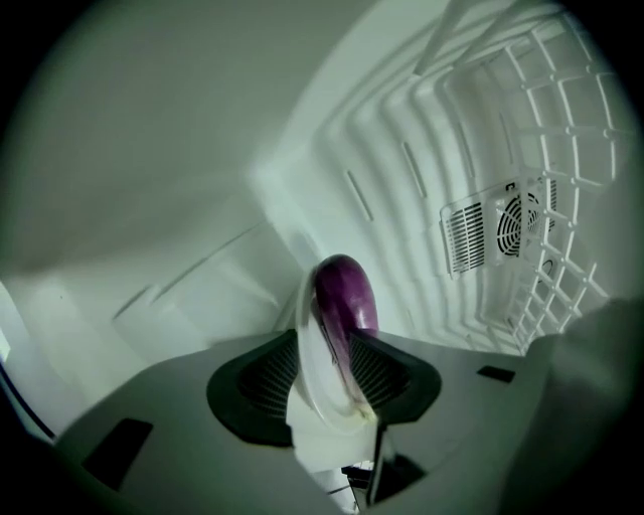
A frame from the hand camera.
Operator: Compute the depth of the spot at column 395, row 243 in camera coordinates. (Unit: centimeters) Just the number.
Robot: 16.9
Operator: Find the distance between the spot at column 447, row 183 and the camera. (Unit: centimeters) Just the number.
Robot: 12.1
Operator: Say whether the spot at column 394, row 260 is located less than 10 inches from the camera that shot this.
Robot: yes
